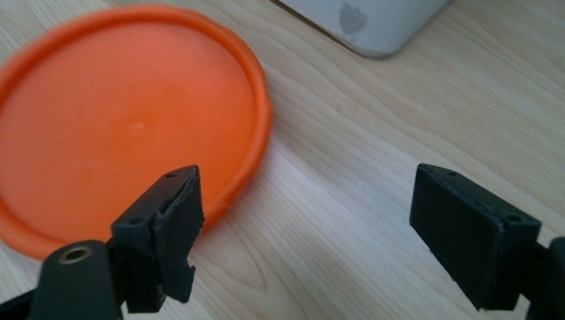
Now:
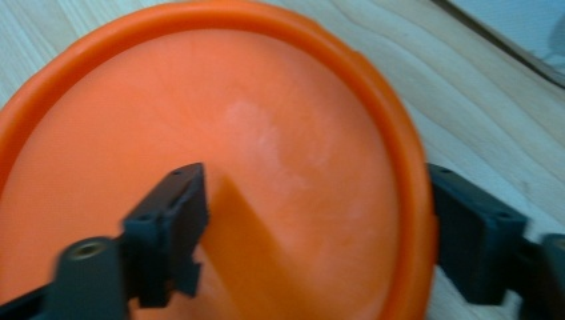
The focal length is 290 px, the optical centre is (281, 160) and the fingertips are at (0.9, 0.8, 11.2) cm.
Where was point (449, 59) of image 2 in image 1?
[298, 43]
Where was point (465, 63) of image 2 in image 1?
[307, 44]
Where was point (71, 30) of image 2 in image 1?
[39, 23]
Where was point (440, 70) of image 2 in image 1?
[292, 48]
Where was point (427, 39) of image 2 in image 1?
[285, 33]
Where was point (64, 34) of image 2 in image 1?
[33, 26]
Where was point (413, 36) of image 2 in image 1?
[277, 32]
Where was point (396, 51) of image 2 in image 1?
[267, 40]
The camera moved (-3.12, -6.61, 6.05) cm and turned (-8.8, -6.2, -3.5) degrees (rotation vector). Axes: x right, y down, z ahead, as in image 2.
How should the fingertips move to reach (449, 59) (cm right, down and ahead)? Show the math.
In image 1: (298, 43)
Lens distortion: small
Without the rotation = (298, 43) rotated by (8.8, 6.2, 3.5) degrees = (342, -12)
Parallax in x = 342 - 449 = -107 px
Pixels from centre = 342 - 281 = 61 px
Depth = (focal length · move right - pixels from centre · move ahead) / parallax = (290 · (-3.12) - 61 · 6.05) / (-107) = (-904.8 - 369.05) / (-107) = -1273.85 / (-107) = 11.9 cm
Right of the camera = (x - centre x) · depth / focal length = (449 - 281) · 11.9 / 290 = 6.9 cm
Down from the camera = (y - centre y) · depth / focal length = (59 - 160) · 11.9 / 290 = -4.1 cm
Offset = (right, down, depth) - fingertips = (6.9, -4.1, 11.9) - (0.9, 0.8, 11.2) = (6.0, -4.9, 0.7) cm
Would the fingertips close on that exact spot? no
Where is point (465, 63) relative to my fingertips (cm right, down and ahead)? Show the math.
In image 1: (307, 44)
Lens distortion: small
Without the rotation = (307, 44) rotated by (8.8, 6.2, 3.5) degrees = (352, -11)
Parallax in x = 352 - 465 = -113 px
Pixels from centre = 352 - 281 = 71 px
Depth = (focal length · move right - pixels from centre · move ahead) / parallax = (290 · (-3.12) - 71 · 6.05) / (-113) = (-904.8 - 429.55) / (-113) = -1334.35 / (-113) = 11.8 cm
Right of the camera = (x - centre x) · depth / focal length = (465 - 281) · 11.8 / 290 = 7.5 cm
Down from the camera = (y - centre y) · depth / focal length = (63 - 160) · 11.8 / 290 = -3.9 cm
Offset = (right, down, depth) - fingertips = (7.5, -3.9, 11.8) - (0.9, 0.8, 11.2) = (6.6, -4.7, 0.6) cm
Would the fingertips close on that exact spot? no
